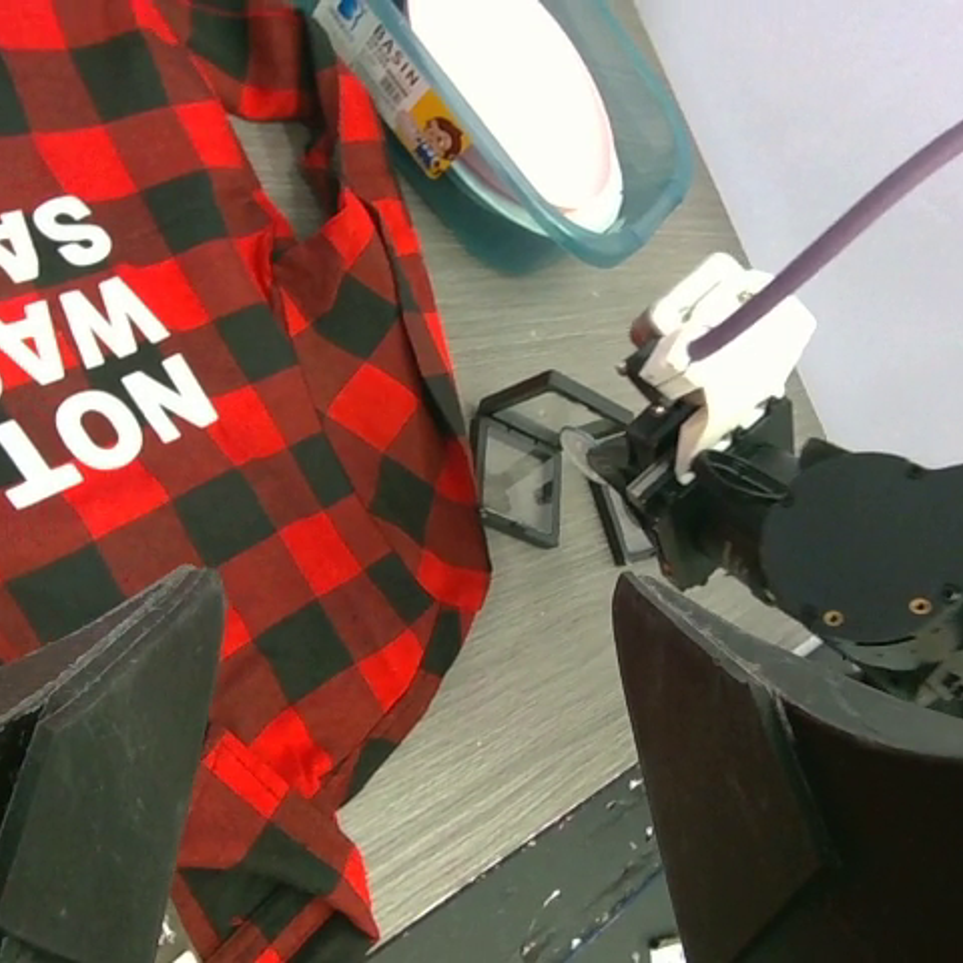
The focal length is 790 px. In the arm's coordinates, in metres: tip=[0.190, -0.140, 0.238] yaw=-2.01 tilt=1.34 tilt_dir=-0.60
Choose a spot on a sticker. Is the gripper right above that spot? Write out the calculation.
Sticker: at (418, 115)
Going straight down, the gripper lands at: (109, 716)
Error right in the image ≈ 0.112 m
Error up in the image ≈ 0.356 m
Image right, in the arm's axes = (cos(yaw), sin(yaw)) = (cos(-2.01), sin(-2.01)) = (-0.425, -0.905)
Image up, in the arm's axes = (-sin(yaw), cos(yaw)) = (0.905, -0.425)
Move = error right × image right + error up × image up = 0.112 × (-0.425, -0.905) + 0.356 × (0.905, -0.425) = (0.275, -0.253) m
New position = tip + move = (0.190, -0.140) + (0.275, -0.253) = (0.465, -0.393) m
Length of the move = √(0.275² + (-0.253)²) = 0.374 m
Lined up (within 0.02 m)? 0.374 ≥ 0.02, so no
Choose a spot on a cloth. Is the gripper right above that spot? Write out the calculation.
Cloth: at (83, 376)
Going straight down, the gripper lands at: (109, 716)
Error right in the image ≈ -0.035 m
Error up in the image ≈ 0.146 m
Image right, in the arm's axes = (cos(yaw), sin(yaw)) = (cos(-2.01), sin(-2.01)) = (-0.425, -0.905)
Image up, in the arm's axes = (-sin(yaw), cos(yaw)) = (0.905, -0.425)
Move = error right × image right + error up × image up = -0.035 × (-0.425, -0.905) + 0.146 × (0.905, -0.425) = (0.147, -0.030) m
New position = tip + move = (0.190, -0.140) + (0.147, -0.030) = (0.337, -0.170) m
Length of the move = √(0.147² + (-0.030)²) = 0.150 m
Lined up (within 0.02 m)? 0.150 ≥ 0.02, so no
